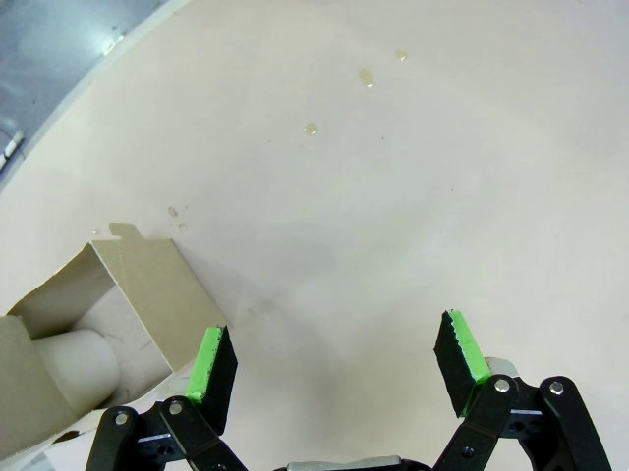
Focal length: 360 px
The distance from the camera to the point at (188,279) is 0.243 m.
From the look of it, the point at (207,97) is 0.273 m from the camera.
In camera coordinates, the point at (492,162) has a depth of 0.255 m.
The vector from the point at (297,405) to the point at (207,97) has a length of 0.252 m.
The distance from the camera to the point at (145,161) is 0.268 m.
The additional distance from the camera to the point at (288,50), beyond the point at (297,405), is 0.039 m.
The distance from the camera to the point at (242,125) is 0.268 m.
